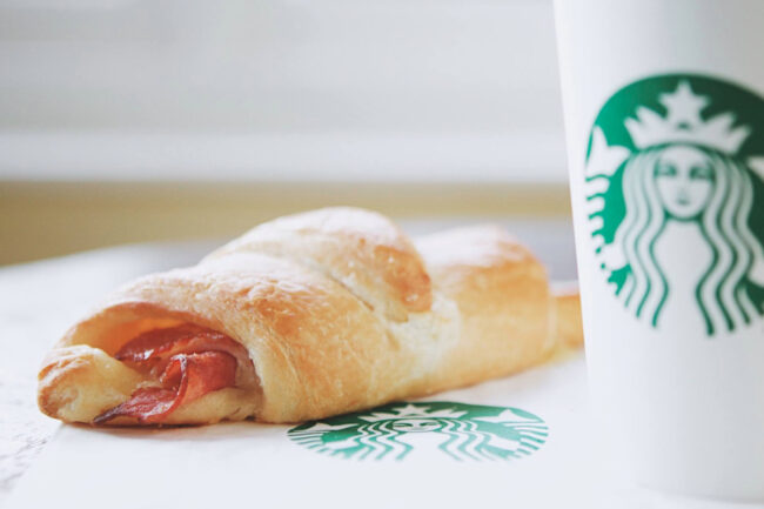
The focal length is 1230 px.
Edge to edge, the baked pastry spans 4.3 centimeters.
